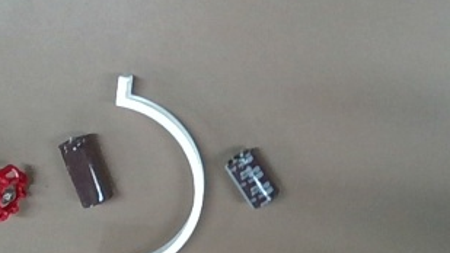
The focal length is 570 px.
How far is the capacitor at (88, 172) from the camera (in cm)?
51.4
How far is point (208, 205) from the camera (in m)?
0.522
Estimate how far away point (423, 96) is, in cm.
49.7
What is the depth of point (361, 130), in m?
0.505
